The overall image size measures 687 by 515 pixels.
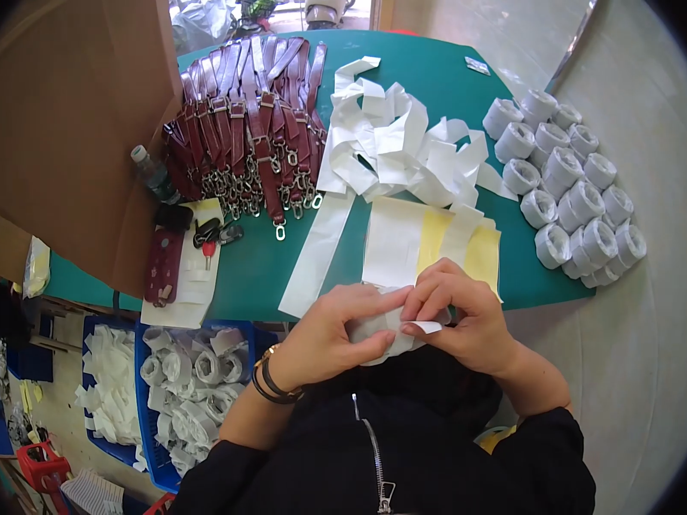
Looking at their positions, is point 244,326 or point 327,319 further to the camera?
point 244,326

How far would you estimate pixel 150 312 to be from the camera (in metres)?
0.423

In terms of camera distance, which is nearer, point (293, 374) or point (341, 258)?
point (293, 374)

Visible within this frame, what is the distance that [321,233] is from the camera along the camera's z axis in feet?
1.666

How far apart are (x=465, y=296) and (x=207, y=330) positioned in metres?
0.816

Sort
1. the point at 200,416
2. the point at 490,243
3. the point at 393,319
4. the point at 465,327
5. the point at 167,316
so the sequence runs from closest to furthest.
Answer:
the point at 465,327
the point at 393,319
the point at 167,316
the point at 490,243
the point at 200,416

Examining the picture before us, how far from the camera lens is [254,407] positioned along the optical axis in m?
0.248

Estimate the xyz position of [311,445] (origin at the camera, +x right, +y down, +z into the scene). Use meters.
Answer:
(-0.056, 0.353, 0.399)

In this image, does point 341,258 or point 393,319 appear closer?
point 393,319

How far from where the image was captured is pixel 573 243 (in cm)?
44.1

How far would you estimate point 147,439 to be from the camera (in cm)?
56.4

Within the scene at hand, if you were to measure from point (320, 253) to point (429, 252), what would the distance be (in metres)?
0.208

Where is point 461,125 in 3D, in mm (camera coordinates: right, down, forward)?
(285, -313, 527)

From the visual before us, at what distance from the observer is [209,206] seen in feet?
1.643

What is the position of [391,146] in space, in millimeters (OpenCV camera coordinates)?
(105, -240, 529)

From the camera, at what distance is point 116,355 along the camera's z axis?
2.578 ft

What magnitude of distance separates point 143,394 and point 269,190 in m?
0.818

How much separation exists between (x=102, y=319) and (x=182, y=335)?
0.544m

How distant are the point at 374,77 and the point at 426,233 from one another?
1.929 ft

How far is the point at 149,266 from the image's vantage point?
0.454 m

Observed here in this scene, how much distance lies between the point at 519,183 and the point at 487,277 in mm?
273

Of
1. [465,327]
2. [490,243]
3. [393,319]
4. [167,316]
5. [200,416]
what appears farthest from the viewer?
[200,416]

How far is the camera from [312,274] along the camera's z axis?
1.579 feet
